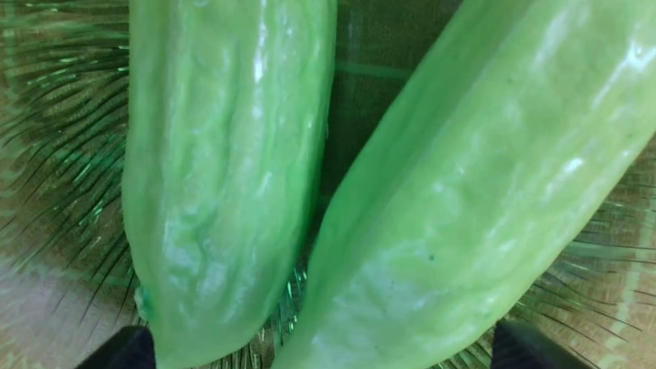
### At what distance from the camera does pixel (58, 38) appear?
I'd estimate 18.8cm.

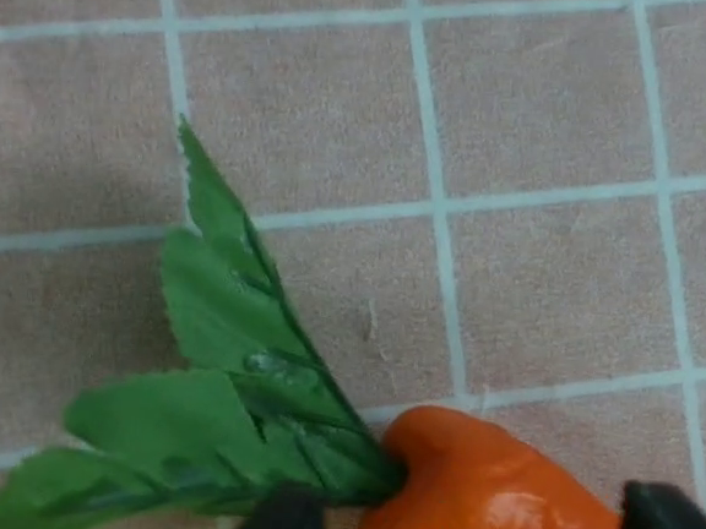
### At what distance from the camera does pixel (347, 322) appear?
I'd estimate 21.8cm.

